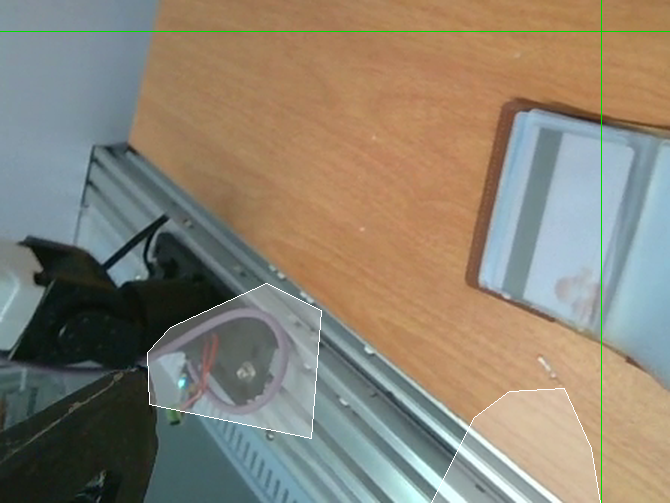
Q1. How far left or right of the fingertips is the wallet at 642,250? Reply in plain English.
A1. Maybe 10 centimeters right.

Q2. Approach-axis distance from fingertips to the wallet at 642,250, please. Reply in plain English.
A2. Roughly 15 centimeters ahead of the tips.

